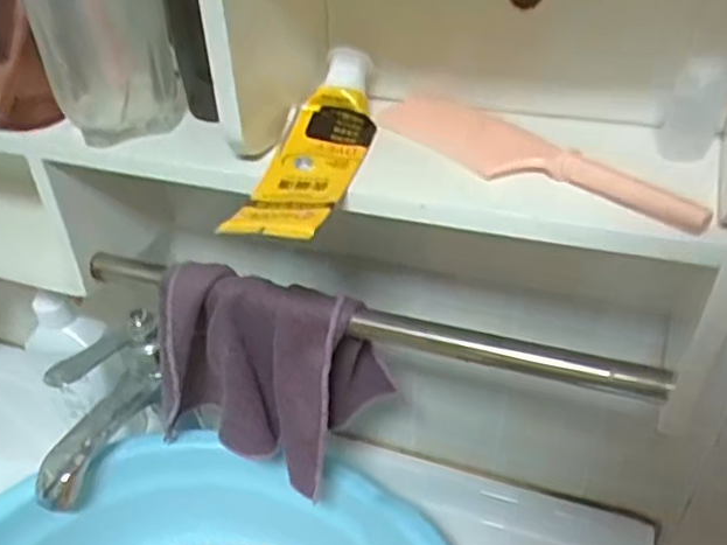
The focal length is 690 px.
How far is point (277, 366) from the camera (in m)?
0.455
